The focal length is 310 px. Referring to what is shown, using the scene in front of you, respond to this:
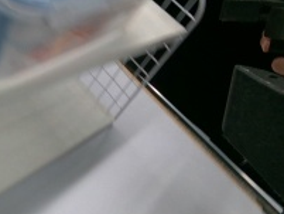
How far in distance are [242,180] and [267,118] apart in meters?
0.567

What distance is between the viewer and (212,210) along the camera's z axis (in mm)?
527

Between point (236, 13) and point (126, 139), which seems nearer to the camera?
point (236, 13)

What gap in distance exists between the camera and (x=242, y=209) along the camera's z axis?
57.4 centimetres

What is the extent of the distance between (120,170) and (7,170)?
0.172 m

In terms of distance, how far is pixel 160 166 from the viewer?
520 mm

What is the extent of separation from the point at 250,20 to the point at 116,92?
294mm

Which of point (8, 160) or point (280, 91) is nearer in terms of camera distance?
point (280, 91)

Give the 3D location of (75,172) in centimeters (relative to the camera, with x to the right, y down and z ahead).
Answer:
(-9.1, 8.9, 41.3)

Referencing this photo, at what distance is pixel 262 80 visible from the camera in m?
0.096

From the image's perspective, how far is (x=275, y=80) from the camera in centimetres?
9.7

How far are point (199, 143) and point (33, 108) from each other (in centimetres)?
34.1

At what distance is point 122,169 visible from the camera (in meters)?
0.467

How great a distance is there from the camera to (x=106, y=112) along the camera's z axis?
1.695ft

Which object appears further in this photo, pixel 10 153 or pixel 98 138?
pixel 98 138

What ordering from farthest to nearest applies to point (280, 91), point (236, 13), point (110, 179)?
point (110, 179), point (236, 13), point (280, 91)

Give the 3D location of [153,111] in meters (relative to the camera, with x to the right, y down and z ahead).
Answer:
(0.019, 0.008, 0.606)

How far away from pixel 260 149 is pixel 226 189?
1.698 feet

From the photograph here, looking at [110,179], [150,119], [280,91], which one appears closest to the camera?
[280,91]

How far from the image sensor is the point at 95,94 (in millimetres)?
530

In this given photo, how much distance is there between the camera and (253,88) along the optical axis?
0.099 metres

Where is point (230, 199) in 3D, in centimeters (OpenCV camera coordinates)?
(14.7, 15.6, 57.3)

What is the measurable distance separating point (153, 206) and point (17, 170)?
204 mm
